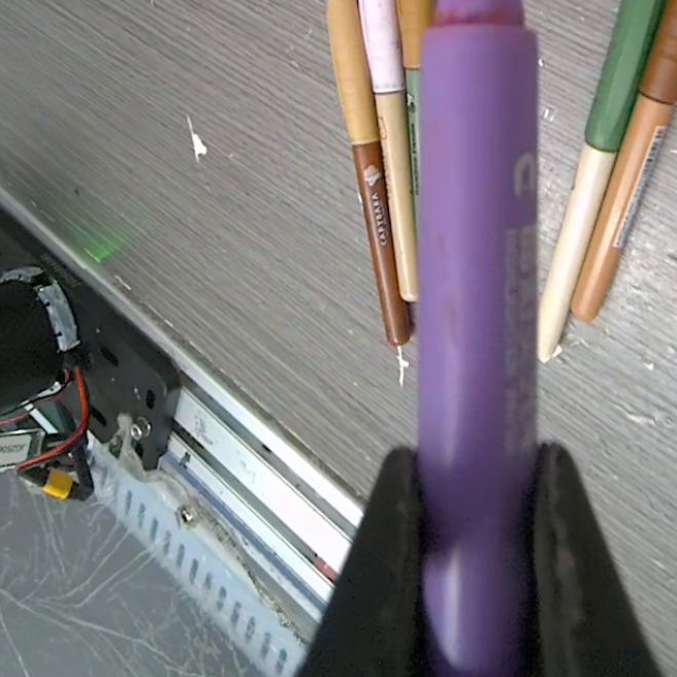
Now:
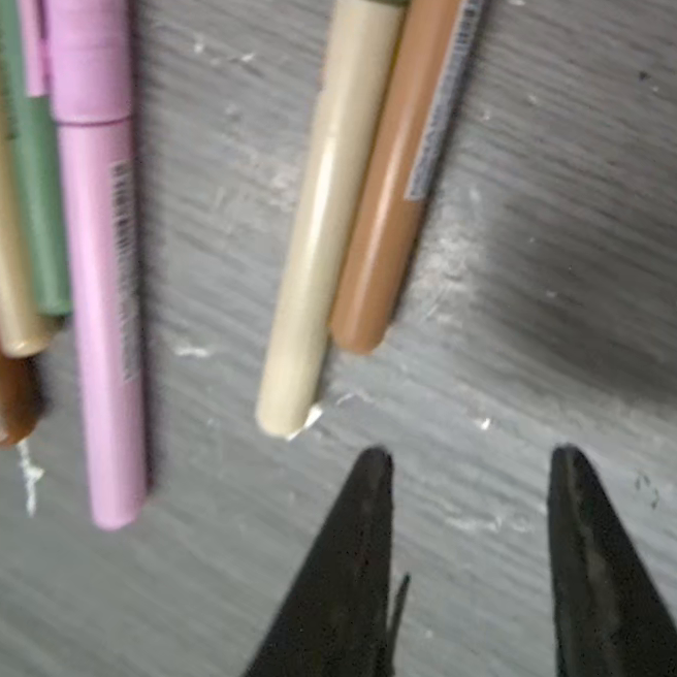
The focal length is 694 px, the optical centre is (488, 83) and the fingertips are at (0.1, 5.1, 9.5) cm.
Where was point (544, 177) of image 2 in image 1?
out of view
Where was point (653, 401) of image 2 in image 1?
out of view
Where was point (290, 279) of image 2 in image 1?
[551, 280]
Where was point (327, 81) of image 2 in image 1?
[577, 186]
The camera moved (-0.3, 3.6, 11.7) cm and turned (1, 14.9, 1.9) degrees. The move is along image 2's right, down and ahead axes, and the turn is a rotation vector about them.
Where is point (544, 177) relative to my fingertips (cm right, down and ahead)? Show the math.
In image 1: out of view, so can't triangulate
Estimated depth ~ 11.9 cm
Right of the camera = (x - centre x) * depth / focal length = (544 - 488) * 11.9 / 694 = 1.0 cm
Down from the camera = (y - centre y) * depth / focal length = (177 - 83) * 11.9 / 694 = 1.6 cm
Offset = (right, down, depth) - fingertips = (1.0, 1.6, 11.9) - (0.1, 5.1, 9.5) = (0.9, -3.5, 2.4) cm
If I closed now, would that point be between the fingertips? no
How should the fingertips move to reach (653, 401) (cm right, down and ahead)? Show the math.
In image 1: out of view, so can't triangulate
Estimated depth ~ 11.9 cm
Right of the camera ~ 2.8 cm
Down from the camera ~ 5.1 cm
Offset = (right, down, depth) - fingertips = (2.8, 5.1, 11.9) - (0.1, 5.1, 9.5) = (2.7, 0.0, 2.4) cm
If I closed now, would that point be between the fingertips? no
